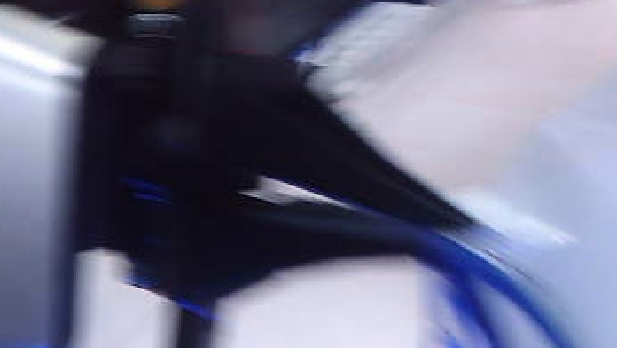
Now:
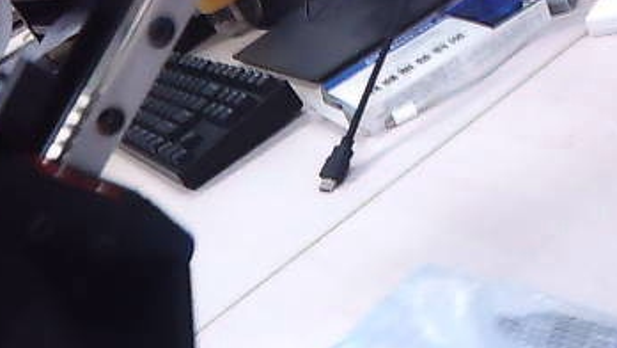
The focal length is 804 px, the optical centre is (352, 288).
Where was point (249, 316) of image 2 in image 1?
hidden
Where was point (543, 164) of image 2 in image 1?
[471, 119]
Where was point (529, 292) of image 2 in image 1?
hidden
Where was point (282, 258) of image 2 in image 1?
hidden
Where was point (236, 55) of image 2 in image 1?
hidden
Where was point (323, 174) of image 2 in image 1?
hidden
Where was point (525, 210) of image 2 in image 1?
[458, 159]
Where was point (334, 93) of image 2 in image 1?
hidden
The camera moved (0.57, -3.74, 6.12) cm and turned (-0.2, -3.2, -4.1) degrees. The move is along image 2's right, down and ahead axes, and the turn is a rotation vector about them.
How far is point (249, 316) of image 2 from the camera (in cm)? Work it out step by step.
Match in image 1: hidden, so can't triangulate
Depth: about 53.1 cm
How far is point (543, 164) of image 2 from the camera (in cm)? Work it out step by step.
Match in image 1: (471, 119)
Lens distortion: small
Without the rotation = (471, 119) rotated by (0.2, 3.2, 4.1) degrees = (529, 125)
Parallax in y = 125 - 164 = -39 px
Pixels from centre = 125 - 288 = -163 px
Depth = (focal length * move down - pixels from centre * move ahead) / parallax = (804 * (-3.74) - (-163) * 6.12) / (-39) = (-3006.96 - (-997.56)) / (-39) = -2009.4 / (-39) = 51.5 cm
